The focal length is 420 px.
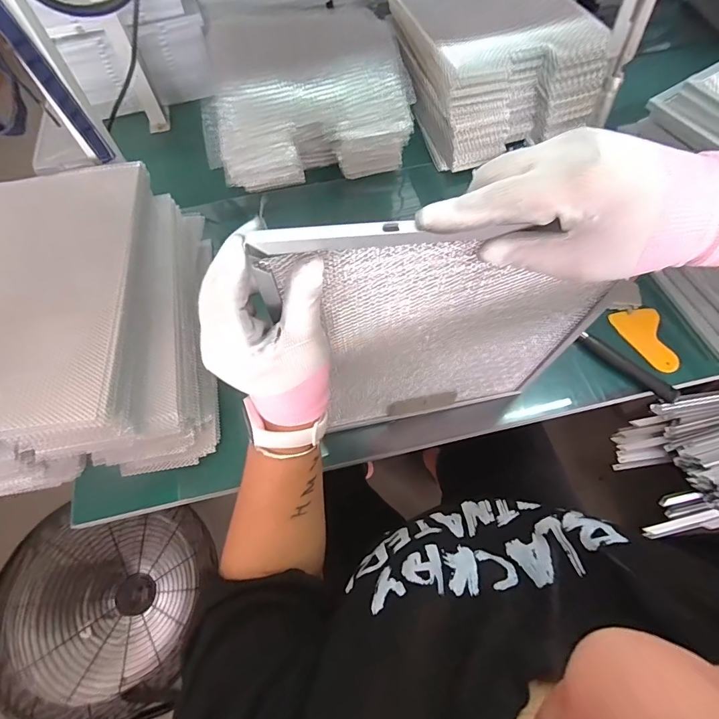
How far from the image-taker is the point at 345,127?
604mm

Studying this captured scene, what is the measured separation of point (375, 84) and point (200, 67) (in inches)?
16.50

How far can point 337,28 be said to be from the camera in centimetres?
70.5

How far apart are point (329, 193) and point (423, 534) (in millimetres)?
632

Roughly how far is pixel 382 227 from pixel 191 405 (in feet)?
1.108

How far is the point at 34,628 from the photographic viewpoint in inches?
30.72

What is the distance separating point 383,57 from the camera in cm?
63.2

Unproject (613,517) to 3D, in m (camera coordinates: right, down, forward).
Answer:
(0.723, 0.451, 1.188)

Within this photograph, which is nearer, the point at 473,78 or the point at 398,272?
the point at 398,272

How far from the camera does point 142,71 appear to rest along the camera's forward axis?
744 mm

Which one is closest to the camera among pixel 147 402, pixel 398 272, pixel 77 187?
pixel 398 272

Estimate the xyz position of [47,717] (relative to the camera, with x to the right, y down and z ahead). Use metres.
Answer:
(-0.578, 0.664, 0.772)

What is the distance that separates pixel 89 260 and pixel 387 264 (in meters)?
0.454

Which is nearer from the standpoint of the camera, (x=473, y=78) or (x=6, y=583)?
(x=473, y=78)

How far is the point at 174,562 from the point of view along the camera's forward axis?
984 millimetres

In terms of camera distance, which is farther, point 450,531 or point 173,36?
point 173,36

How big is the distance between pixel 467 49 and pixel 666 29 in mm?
706

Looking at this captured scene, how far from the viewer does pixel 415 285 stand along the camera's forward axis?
0.300 metres

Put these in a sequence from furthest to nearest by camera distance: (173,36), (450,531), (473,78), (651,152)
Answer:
1. (173,36)
2. (473,78)
3. (450,531)
4. (651,152)

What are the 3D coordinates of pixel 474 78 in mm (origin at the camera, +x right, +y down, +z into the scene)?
(178, -432, 642)

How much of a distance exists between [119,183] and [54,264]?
133 millimetres

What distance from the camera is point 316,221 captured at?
79.2 centimetres

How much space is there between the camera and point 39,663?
76.9 cm
